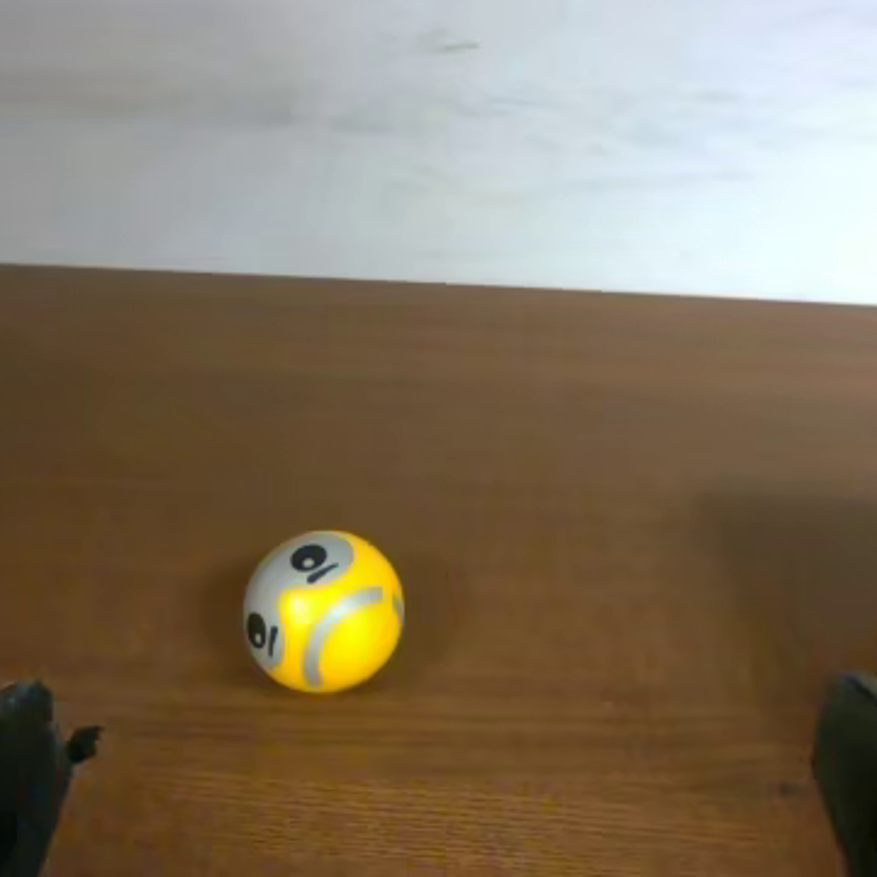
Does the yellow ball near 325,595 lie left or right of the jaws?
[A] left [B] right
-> A
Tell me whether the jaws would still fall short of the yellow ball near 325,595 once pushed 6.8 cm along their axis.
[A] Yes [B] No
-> A
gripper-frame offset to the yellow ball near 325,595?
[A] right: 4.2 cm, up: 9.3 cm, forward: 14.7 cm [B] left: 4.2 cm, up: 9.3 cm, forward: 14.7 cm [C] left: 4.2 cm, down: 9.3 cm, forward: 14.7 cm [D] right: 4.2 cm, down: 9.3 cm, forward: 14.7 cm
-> C
